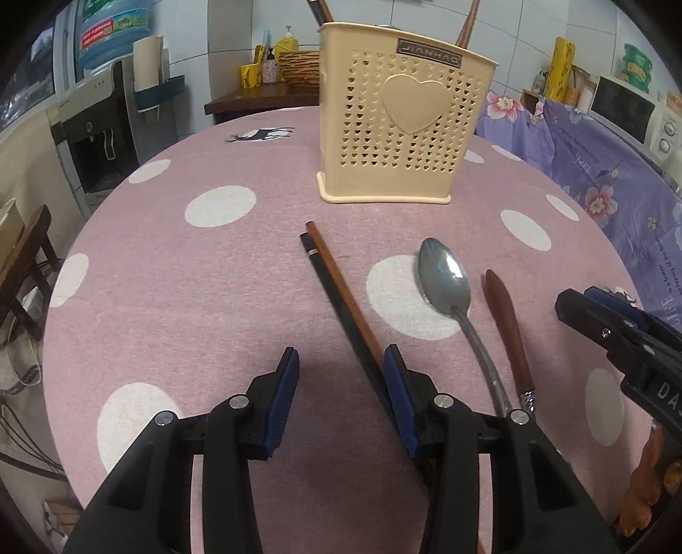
Does this frame include the pink dotted table? (yes/no)
Answer: Yes
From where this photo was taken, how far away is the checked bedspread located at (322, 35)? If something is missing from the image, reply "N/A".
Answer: N/A
What's the range from the camera to the spot at (306, 281)?
Answer: 16.5 centimeters
